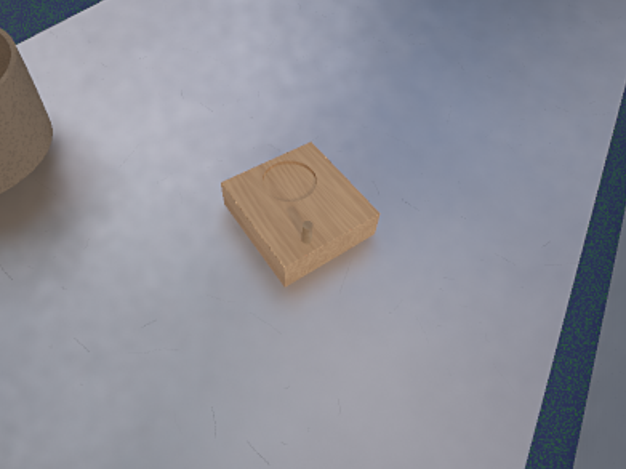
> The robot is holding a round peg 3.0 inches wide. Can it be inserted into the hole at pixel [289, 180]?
no
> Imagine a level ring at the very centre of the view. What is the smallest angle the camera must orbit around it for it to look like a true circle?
34°
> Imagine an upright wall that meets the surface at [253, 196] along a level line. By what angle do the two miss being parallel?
89°
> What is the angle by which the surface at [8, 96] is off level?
89°
